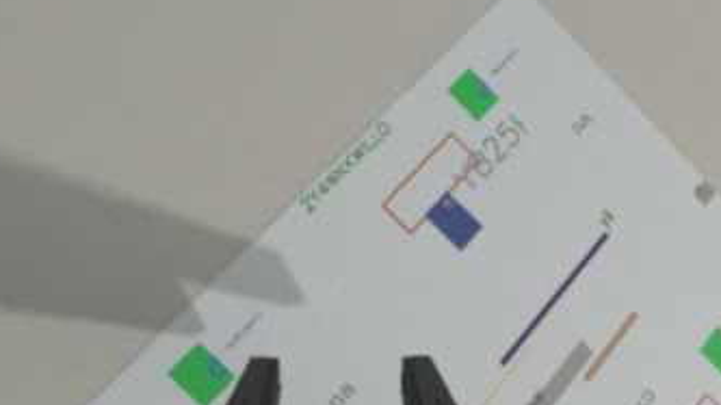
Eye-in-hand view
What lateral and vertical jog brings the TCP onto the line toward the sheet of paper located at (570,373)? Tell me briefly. Adjust 6.5 centimetres right and 2.0 centimetres down.
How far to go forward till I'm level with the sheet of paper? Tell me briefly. Roughly 2.7 centimetres.
